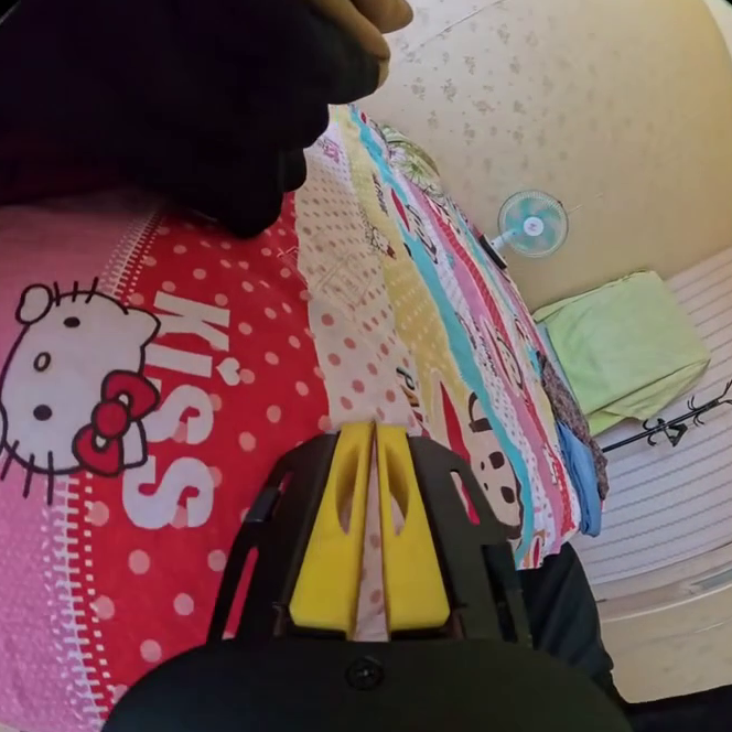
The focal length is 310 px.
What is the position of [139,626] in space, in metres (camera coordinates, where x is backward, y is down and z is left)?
(-0.069, 0.090, 0.088)

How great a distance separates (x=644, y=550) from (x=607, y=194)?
9.546ft

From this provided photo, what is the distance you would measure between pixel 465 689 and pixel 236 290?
214 millimetres

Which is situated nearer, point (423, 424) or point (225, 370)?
point (225, 370)

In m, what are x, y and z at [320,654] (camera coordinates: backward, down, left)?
(-0.039, 0.050, 0.009)

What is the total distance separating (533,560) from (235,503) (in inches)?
18.13

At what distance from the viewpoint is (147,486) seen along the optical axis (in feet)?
0.326

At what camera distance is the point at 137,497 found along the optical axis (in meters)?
0.095

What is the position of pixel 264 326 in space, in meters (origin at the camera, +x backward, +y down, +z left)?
(-0.189, -0.026, 0.063)

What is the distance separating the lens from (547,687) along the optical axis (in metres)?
0.029

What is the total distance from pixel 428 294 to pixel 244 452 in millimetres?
421

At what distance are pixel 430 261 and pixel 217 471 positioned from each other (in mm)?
643

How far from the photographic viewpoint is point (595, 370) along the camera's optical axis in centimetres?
213.5

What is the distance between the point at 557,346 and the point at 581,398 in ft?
1.658

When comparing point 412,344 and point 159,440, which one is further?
point 412,344

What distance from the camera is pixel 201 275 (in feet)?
0.585

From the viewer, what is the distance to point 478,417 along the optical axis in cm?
38.3

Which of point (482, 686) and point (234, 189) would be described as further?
point (234, 189)

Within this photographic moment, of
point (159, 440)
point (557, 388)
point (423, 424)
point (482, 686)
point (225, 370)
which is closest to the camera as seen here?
point (482, 686)

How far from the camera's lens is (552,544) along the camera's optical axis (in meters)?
0.439

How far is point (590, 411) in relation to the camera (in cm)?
208.1

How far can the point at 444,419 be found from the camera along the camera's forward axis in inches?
12.11

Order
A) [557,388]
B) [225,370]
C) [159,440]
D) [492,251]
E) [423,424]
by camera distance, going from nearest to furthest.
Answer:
[159,440] < [225,370] < [423,424] < [557,388] < [492,251]
